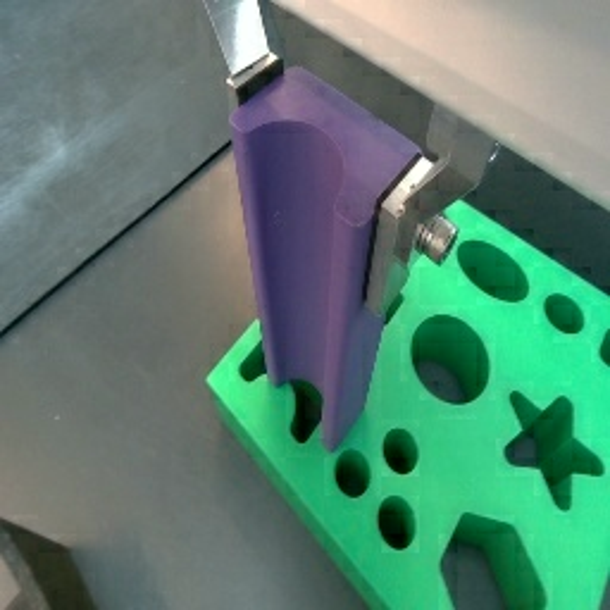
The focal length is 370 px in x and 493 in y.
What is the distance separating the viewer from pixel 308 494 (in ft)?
0.721

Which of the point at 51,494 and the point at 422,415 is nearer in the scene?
the point at 422,415

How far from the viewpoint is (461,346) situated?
0.926ft

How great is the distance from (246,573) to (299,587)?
0.036 meters

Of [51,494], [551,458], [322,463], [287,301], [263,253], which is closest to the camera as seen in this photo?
[263,253]

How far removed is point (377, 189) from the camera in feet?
0.356

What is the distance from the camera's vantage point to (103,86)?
37.6 centimetres

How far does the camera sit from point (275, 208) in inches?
5.71

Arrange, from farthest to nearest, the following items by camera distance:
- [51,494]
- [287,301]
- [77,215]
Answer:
[77,215] → [51,494] → [287,301]

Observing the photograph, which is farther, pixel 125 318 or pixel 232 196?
pixel 232 196

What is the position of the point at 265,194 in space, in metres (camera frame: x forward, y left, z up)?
(0.140, 0.012, 0.031)

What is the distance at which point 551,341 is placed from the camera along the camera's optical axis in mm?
257

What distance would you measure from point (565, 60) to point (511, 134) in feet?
0.038

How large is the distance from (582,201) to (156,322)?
38.6cm

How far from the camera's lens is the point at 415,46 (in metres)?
0.075

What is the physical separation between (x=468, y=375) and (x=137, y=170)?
353 millimetres

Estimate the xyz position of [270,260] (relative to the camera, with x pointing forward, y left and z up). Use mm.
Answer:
(162, 12, 14)

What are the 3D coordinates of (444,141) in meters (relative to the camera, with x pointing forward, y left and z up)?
(0.091, -0.036, 0.030)

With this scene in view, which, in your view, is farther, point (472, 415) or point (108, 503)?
point (108, 503)

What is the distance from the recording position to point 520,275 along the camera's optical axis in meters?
0.288

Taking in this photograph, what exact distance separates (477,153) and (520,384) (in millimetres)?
201

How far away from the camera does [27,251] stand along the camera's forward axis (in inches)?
13.50

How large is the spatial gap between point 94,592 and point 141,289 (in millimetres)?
191
